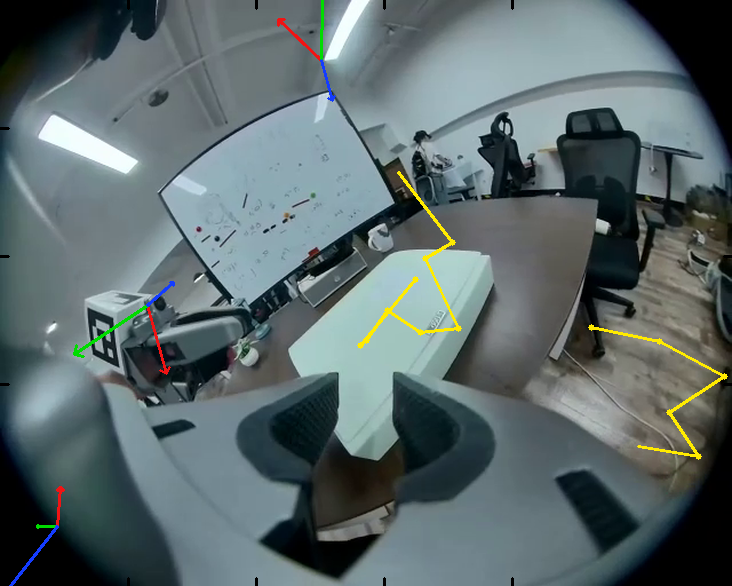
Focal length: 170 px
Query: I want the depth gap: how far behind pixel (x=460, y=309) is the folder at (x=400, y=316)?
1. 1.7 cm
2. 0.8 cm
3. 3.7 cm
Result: 3
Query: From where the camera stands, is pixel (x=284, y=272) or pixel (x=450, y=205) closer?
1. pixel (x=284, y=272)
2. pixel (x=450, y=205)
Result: 2
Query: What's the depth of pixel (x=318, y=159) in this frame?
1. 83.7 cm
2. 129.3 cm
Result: 1
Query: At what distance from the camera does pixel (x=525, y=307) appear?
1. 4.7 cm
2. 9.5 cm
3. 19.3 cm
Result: 3
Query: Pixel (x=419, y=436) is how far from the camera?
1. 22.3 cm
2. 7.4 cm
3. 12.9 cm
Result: 2
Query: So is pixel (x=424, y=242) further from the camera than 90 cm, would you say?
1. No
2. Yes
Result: 1
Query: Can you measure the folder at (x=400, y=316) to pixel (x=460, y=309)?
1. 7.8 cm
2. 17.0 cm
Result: 1
